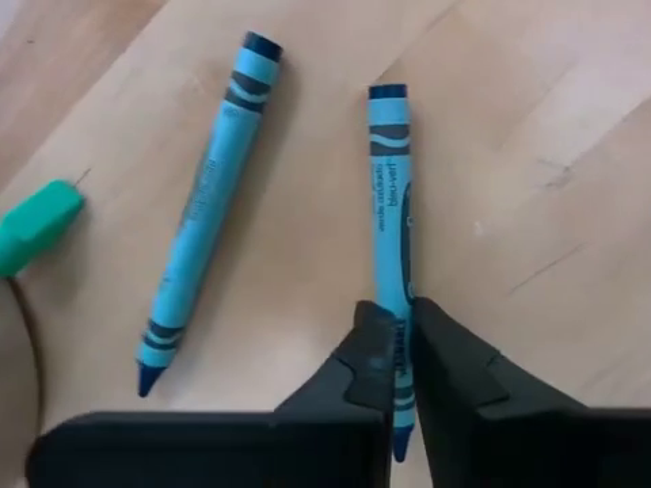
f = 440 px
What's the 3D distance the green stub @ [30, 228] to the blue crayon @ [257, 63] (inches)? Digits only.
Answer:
2.3
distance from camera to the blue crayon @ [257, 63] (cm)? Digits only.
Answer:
7.9
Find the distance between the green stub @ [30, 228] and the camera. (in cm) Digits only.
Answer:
8.8
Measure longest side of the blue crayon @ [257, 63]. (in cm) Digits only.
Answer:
8.0
